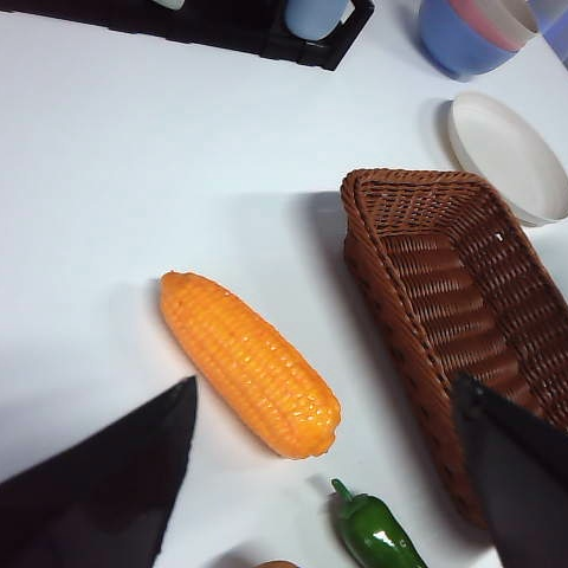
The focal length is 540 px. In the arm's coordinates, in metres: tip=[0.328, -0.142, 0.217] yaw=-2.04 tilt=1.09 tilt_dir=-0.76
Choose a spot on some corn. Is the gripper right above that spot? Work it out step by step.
Corn: at (249, 363)
Where the gripper would land: (135, 548)
Gap right in the picture ≈ 0.031 m
Gap up in the picture ≈ 0.086 m
Picture right, in the arm's axes = (cos(yaw), sin(yaw)) = (cos(-2.04), sin(-2.04)) = (-0.452, -0.892)
Picture up, in the arm's axes = (-sin(yaw), cos(yaw)) = (0.892, -0.452)
Move = gap right × picture right + gap up × picture up = 0.031 × (-0.452, -0.892) + 0.086 × (0.892, -0.452) = (0.063, -0.067) m
Goal = tip + move = (0.328, -0.142) + (0.063, -0.067) = (0.391, -0.209) m
Length of the move = √(0.063² + (-0.067)²) = 0.092 m
Lined up (within 0.02 m)? 0.092 ≥ 0.02, so no
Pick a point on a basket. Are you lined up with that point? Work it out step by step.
Basket: at (412, 343)
Where the gripper would land: (135, 548)
Gap right in the picture ≈ 0.133 m
Gap up in the picture ≈ 0.121 m
Picture right, in the arm's axes = (cos(yaw), sin(yaw)) = (cos(-2.04), sin(-2.04)) = (-0.452, -0.892)
Picture up, in the arm's axes = (-sin(yaw), cos(yaw)) = (0.892, -0.452)
Move = gap right × picture right + gap up × picture up = 0.133 × (-0.452, -0.892) + 0.121 × (0.892, -0.452) = (0.048, -0.173) m
Goal = tip + move = (0.328, -0.142) + (0.048, -0.173) = (0.376, -0.315) m
Length of the move = √(0.048² + (-0.173)²) = 0.180 m
Lined up (within 0.02 m)? 0.180 ≥ 0.02, so no
